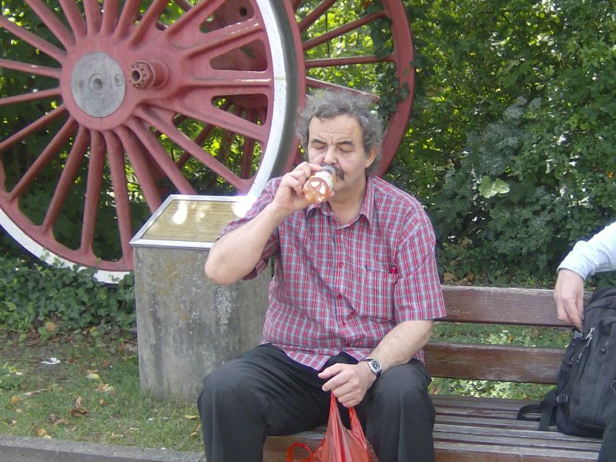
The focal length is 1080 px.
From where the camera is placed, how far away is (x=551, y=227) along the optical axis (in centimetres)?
583

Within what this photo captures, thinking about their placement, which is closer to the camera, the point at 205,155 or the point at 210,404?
the point at 210,404

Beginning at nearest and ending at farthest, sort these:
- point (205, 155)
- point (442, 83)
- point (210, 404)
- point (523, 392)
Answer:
point (210, 404), point (523, 392), point (205, 155), point (442, 83)

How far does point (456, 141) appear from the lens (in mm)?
6769

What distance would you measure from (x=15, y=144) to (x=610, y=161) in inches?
142

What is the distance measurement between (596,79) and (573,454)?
3.19 metres

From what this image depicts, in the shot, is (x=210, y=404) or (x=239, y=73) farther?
(x=239, y=73)

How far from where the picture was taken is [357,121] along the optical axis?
3162mm

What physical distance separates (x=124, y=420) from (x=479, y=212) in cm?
276

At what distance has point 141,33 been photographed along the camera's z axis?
5.63 metres

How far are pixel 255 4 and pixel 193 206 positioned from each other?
1110 mm

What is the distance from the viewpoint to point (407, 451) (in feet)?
9.51

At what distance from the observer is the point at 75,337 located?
18.9 ft

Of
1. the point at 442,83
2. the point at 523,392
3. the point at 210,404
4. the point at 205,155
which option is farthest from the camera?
the point at 442,83

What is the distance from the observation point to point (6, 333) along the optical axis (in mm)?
5861

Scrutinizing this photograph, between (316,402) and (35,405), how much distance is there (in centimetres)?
195

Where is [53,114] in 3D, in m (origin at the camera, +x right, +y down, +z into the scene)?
(-1.41, -0.65, 6.18)

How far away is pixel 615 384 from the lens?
303 centimetres

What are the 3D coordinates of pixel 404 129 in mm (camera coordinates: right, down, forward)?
(583, -614, 6520)

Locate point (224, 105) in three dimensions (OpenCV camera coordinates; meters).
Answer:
(-0.53, -0.79, 6.93)

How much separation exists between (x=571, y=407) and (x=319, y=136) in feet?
3.53

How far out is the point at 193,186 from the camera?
7.23 meters
